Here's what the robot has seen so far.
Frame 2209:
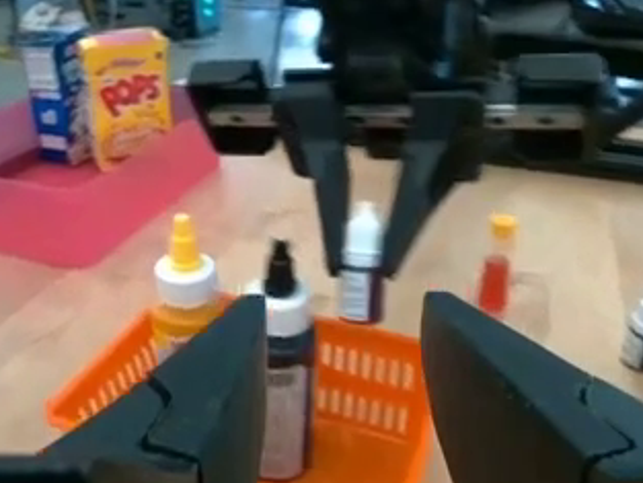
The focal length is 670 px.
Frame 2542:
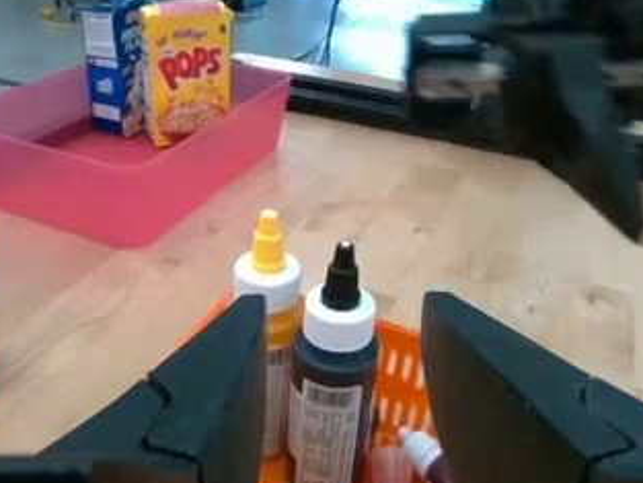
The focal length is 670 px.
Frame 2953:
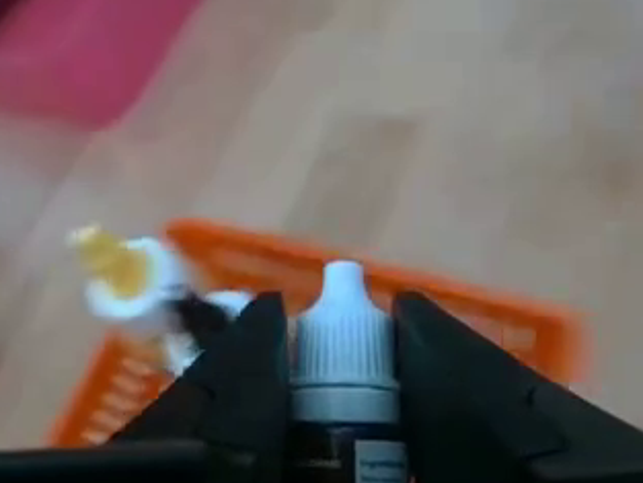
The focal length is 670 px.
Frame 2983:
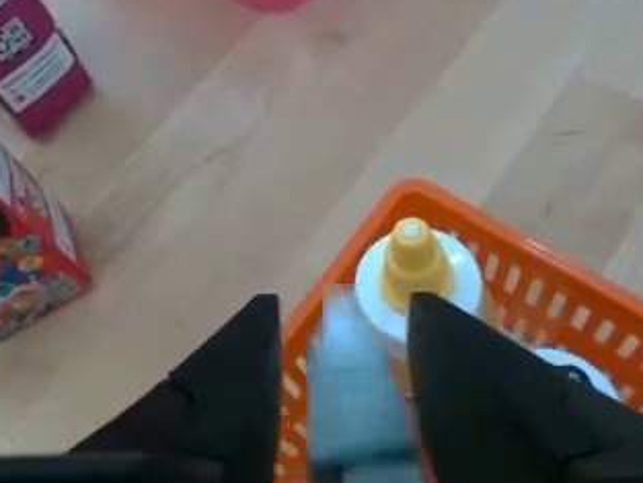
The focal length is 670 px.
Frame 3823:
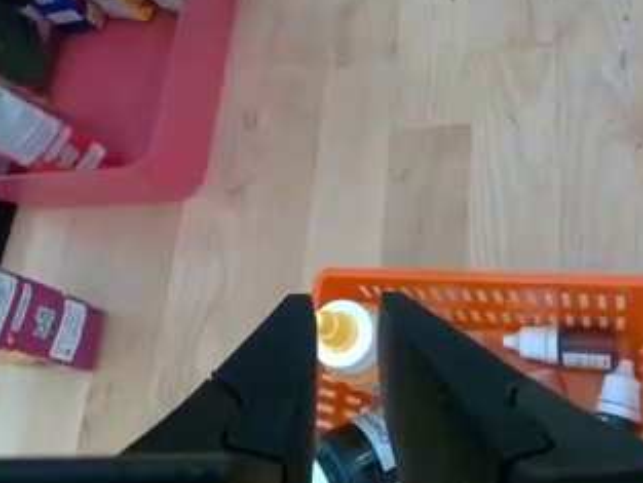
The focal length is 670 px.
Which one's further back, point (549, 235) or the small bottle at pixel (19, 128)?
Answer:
the small bottle at pixel (19, 128)
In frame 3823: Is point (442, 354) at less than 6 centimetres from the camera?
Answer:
no
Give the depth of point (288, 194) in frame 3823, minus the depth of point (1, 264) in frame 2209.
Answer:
-6.7 centimetres
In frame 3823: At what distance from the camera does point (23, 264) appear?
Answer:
around 48.2 centimetres
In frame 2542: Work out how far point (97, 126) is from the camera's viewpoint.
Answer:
around 62.2 centimetres
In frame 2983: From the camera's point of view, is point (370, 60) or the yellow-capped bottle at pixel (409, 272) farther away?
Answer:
point (370, 60)
